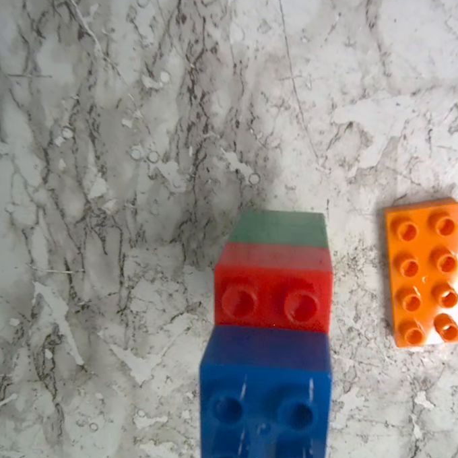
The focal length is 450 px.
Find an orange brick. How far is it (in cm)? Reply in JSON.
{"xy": [425, 240], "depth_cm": 19.8}
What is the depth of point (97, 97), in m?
0.19
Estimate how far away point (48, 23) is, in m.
0.18
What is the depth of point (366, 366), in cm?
22.8
